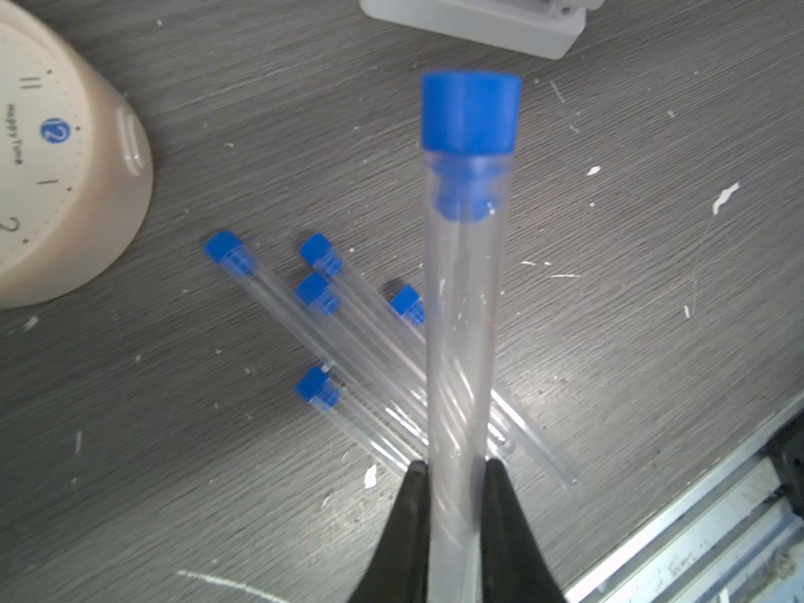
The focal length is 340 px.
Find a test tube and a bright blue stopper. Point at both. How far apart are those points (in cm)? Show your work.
Test tube: at (341, 409), depth ≈ 18.6 cm
Bright blue stopper: at (318, 252), depth ≈ 18.0 cm
Gap across the image ≈ 8.1 cm
Depth gap = 18.6 - 18.0 = 0.6 cm
Straight-line distance = √(gap across the image² + depth gap²) = √(8.1² + 0.6²) = 8.1 cm
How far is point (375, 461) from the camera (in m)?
0.187
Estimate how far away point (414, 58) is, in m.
0.210
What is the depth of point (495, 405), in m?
0.205
